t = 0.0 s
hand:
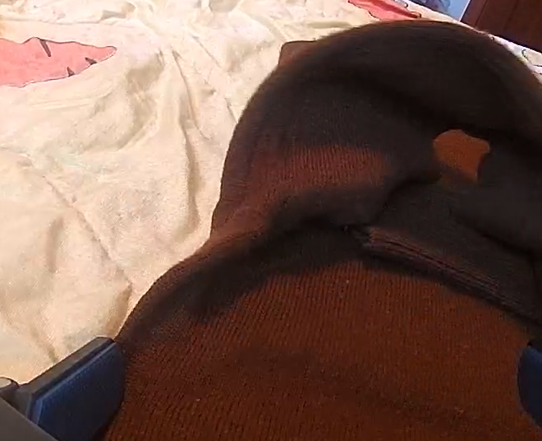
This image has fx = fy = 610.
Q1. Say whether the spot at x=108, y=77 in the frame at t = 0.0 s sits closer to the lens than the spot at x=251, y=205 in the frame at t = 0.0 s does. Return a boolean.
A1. false

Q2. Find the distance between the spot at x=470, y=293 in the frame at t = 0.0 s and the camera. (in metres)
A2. 0.206 m

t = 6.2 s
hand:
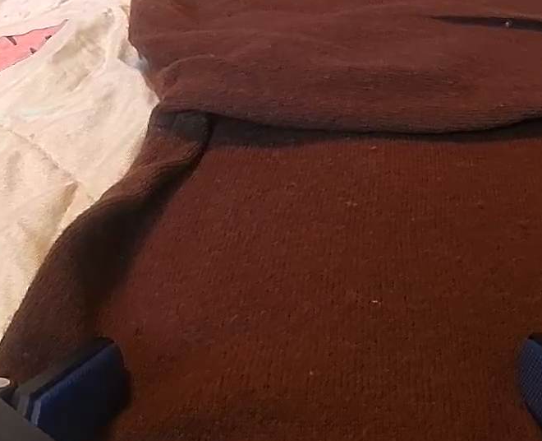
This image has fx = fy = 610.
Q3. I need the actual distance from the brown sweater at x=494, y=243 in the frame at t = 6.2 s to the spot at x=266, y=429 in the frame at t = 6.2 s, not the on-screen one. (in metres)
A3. 0.087 m

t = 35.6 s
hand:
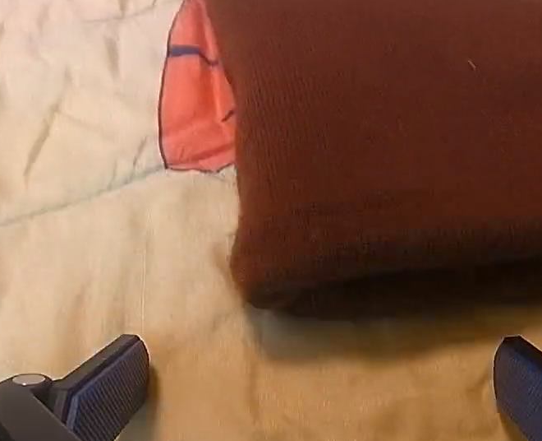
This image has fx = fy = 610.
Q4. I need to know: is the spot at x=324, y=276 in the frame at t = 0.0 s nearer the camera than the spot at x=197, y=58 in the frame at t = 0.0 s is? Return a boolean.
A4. true

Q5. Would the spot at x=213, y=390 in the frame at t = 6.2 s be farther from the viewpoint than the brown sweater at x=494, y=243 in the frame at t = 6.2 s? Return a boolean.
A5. false

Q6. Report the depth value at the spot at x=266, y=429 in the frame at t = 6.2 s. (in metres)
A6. 0.133 m

